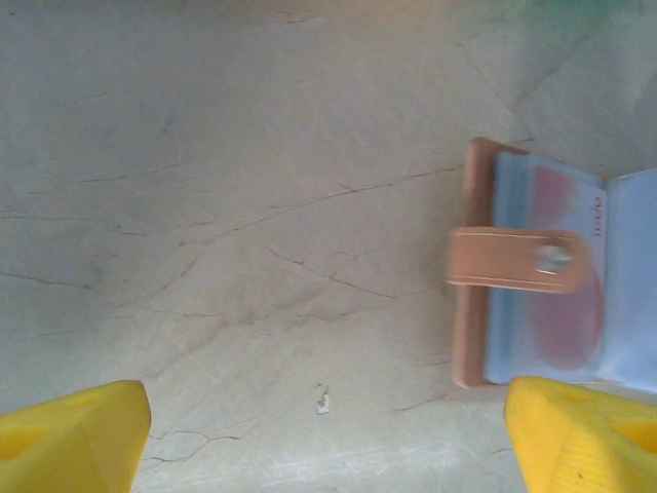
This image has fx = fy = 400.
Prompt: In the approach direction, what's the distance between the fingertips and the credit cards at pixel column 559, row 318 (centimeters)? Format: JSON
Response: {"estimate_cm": 6.3}

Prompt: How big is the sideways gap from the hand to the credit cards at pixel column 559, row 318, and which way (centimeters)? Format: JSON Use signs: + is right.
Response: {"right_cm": 9.4}

